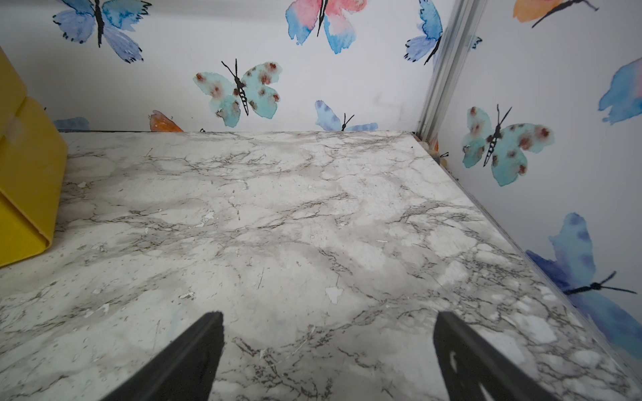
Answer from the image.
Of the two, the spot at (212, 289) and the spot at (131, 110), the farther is the spot at (131, 110).
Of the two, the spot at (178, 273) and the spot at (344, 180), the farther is the spot at (344, 180).
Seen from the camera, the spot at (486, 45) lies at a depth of 35.3cm.
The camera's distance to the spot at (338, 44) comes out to 38.8cm.
